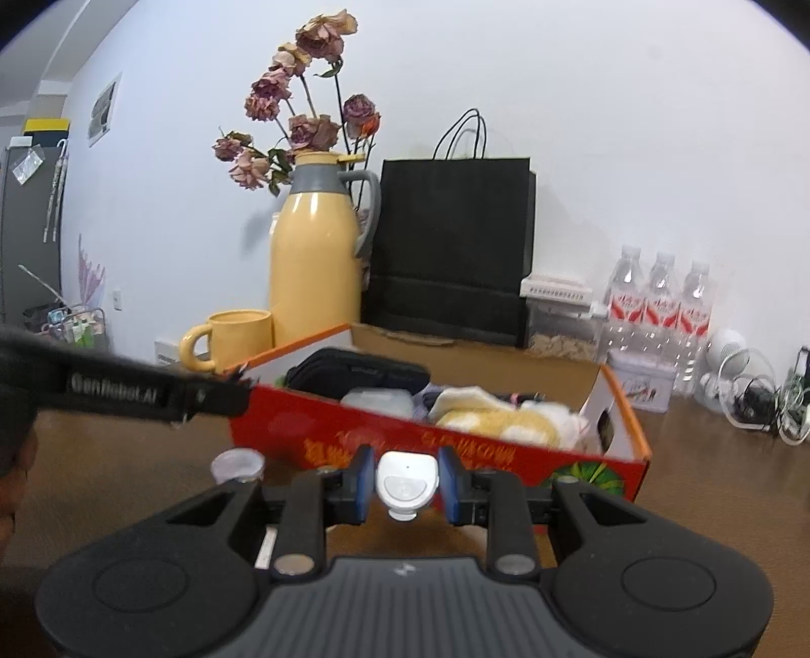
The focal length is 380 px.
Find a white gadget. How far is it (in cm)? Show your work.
Location: (407, 480)
Edges: (407, 452), (407, 521)
Size in the image = 521 - 452 = 69 px
Physical size ≈ 2.3 cm
Distance from the camera = focal length × physical size / size in the image = 380 × 2.3 / 69 = 12.7 cm
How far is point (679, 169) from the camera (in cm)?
44.9
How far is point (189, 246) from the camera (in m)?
0.964
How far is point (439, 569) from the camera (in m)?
0.055
